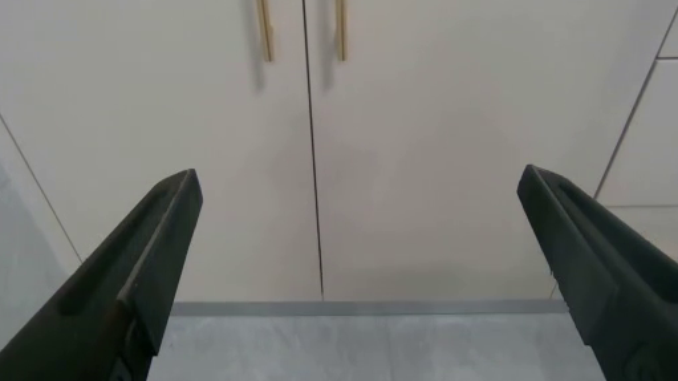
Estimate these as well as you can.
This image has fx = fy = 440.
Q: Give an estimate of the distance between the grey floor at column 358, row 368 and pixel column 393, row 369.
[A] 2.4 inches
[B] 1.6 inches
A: [A]
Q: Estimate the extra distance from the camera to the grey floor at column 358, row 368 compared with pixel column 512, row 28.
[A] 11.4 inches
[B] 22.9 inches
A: [A]
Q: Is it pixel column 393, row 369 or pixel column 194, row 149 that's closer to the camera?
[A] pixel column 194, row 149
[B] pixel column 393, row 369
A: [A]
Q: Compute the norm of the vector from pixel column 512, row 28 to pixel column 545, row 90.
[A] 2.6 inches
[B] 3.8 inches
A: [B]
